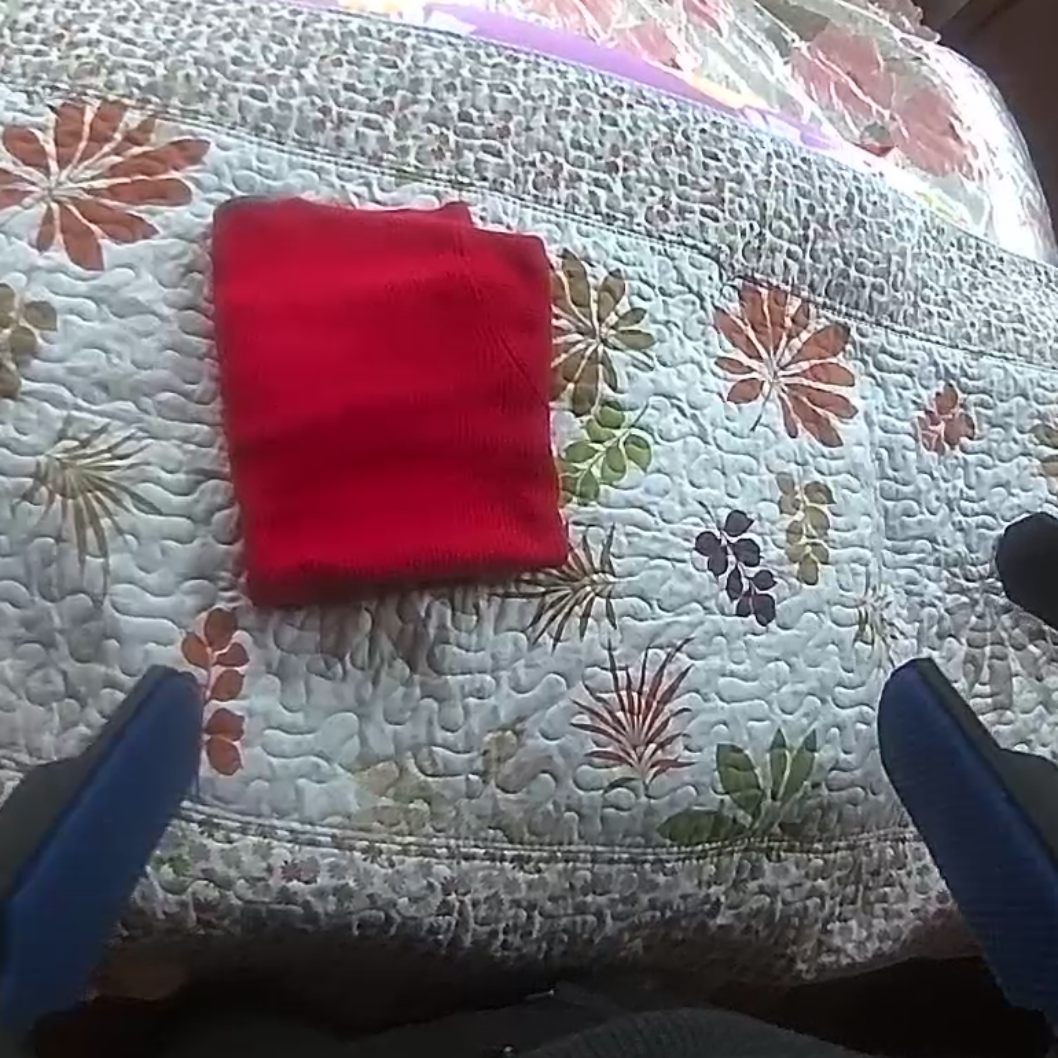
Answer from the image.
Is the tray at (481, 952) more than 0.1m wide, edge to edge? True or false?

No tray in this image.

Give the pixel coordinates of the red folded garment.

(390, 400)

